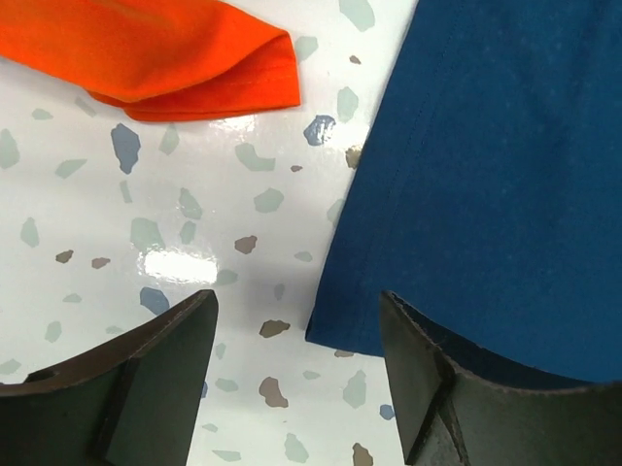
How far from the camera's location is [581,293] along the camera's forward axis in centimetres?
19.4

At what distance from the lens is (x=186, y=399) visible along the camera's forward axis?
0.112 metres

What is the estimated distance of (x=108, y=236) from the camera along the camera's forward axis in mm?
177

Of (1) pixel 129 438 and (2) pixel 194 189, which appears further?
(2) pixel 194 189

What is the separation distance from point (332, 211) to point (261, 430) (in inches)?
4.77

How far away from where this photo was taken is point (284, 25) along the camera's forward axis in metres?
0.166

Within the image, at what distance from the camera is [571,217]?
18.6 cm

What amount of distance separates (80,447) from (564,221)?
8.19 inches

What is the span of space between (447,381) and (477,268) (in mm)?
127

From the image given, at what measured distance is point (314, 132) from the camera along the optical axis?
0.573 feet

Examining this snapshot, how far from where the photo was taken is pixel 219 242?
0.181m

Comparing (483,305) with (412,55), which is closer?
(412,55)

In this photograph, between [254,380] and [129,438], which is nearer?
[129,438]

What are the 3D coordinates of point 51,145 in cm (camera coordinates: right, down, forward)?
(-12.0, -4.1, 16.9)

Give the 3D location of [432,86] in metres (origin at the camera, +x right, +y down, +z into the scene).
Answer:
(0.053, -0.068, 0.172)

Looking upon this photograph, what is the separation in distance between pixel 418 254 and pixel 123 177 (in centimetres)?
14.4

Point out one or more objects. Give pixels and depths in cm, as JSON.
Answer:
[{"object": "orange sleeve", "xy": [194, 68], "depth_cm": 13.6}]

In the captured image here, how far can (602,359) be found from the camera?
201 mm
